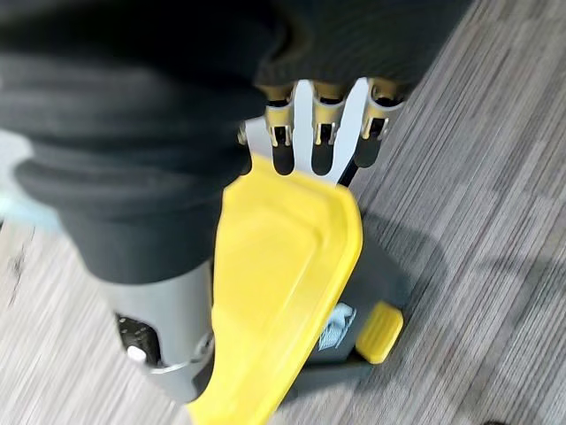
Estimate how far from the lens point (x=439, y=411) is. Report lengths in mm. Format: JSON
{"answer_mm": 512}
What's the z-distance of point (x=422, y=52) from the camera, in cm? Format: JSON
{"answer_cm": 7.1}
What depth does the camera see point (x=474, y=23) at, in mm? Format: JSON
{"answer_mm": 724}
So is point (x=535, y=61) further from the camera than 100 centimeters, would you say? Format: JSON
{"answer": false}
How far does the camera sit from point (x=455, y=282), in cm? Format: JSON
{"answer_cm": 57.1}
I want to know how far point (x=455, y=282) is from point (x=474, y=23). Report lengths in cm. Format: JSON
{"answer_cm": 68.2}
